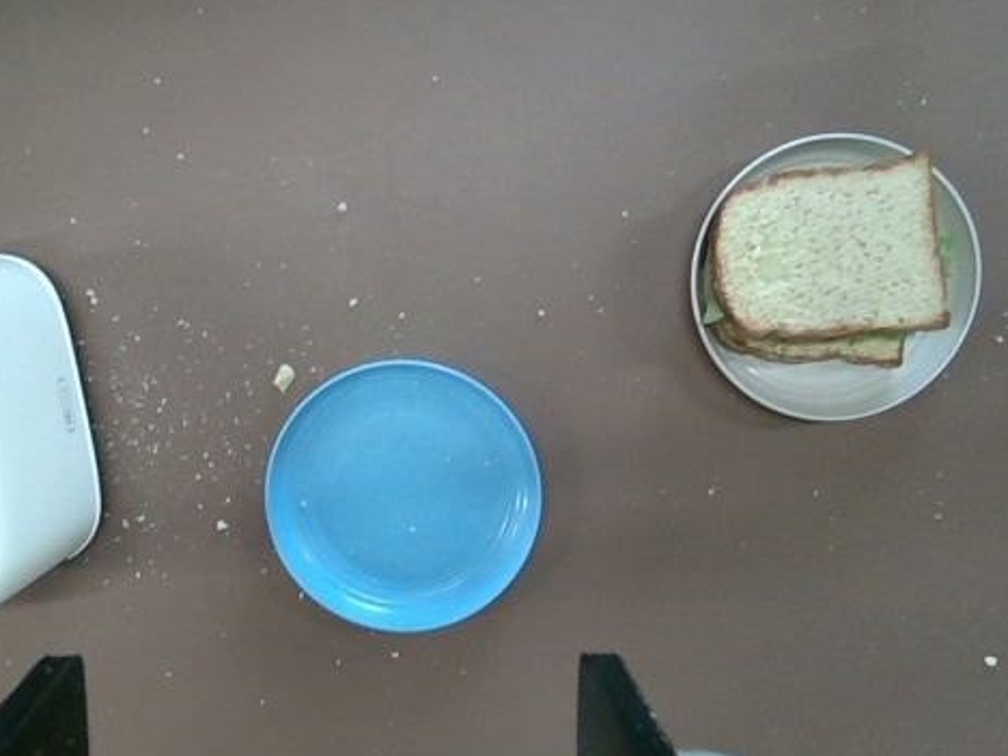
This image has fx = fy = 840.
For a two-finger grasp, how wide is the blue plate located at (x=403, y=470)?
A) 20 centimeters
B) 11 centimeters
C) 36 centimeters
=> A) 20 centimeters
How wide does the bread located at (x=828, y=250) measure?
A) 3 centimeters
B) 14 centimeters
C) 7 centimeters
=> B) 14 centimeters
